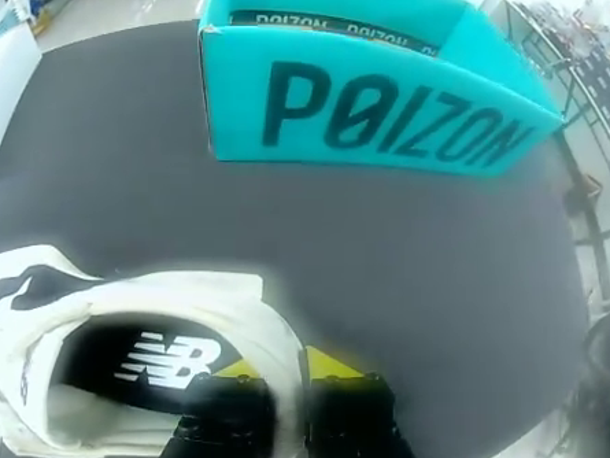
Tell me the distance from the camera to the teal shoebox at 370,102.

Roughly 23 centimeters

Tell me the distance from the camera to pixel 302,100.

Roughly 22 centimeters

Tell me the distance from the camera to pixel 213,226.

Roughly 26 centimeters

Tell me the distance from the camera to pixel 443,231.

Roughly 31 centimeters

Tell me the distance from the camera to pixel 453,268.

Roughly 30 centimeters

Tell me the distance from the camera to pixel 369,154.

Roughly 30 centimeters

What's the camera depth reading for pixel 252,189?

Roughly 28 centimeters

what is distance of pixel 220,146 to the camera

Roughly 27 centimeters

